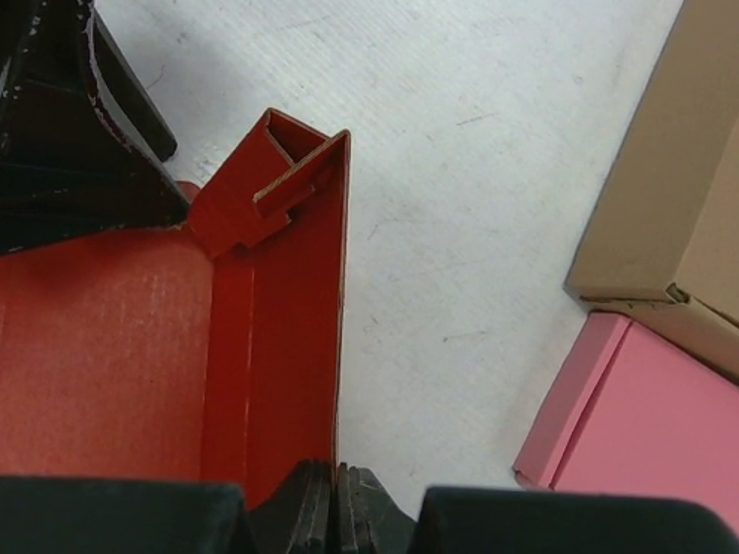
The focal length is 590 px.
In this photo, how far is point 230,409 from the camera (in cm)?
19.9

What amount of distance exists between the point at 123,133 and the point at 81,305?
8.4 centimetres

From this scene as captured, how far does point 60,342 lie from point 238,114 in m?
0.11

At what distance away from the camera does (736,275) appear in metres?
0.21

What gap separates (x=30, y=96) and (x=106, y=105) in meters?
0.02

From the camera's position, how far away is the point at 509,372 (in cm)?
26.0

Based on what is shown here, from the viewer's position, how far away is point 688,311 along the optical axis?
20.9 centimetres

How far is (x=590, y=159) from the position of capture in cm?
27.2

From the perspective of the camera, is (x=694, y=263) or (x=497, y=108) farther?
(x=497, y=108)

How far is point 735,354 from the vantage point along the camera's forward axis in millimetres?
228

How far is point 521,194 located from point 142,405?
180 millimetres

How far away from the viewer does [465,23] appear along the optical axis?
25.9cm

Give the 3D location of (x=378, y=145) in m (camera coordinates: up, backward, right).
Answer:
(0.056, -0.248, 0.004)

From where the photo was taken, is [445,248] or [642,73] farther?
[642,73]

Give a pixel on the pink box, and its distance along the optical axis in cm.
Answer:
(680, 441), 24.6 cm

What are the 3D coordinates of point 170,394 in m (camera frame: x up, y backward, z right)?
(-0.044, -0.218, -0.074)

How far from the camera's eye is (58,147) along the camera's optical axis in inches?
5.86

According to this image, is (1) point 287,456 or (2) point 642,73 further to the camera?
(2) point 642,73

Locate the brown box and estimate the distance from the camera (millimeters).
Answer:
(724, 172), 212 millimeters
